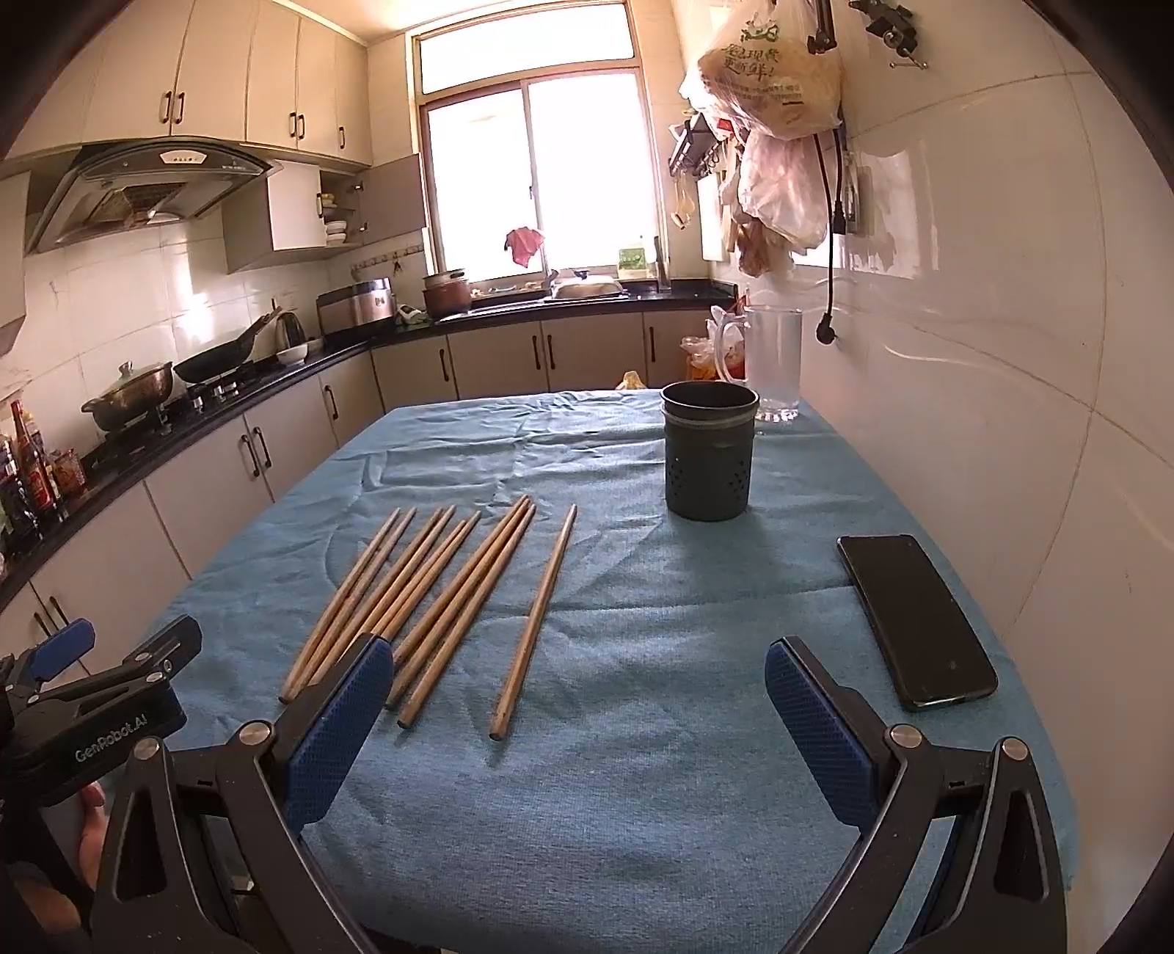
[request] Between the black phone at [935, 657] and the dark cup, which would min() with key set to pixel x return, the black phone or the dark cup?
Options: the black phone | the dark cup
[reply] the dark cup
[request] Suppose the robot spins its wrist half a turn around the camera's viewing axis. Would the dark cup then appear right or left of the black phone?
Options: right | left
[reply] right
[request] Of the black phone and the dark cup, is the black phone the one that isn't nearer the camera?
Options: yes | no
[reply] no
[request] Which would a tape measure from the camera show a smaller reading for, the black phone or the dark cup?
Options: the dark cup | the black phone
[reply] the black phone
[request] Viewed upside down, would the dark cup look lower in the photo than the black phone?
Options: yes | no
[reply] yes
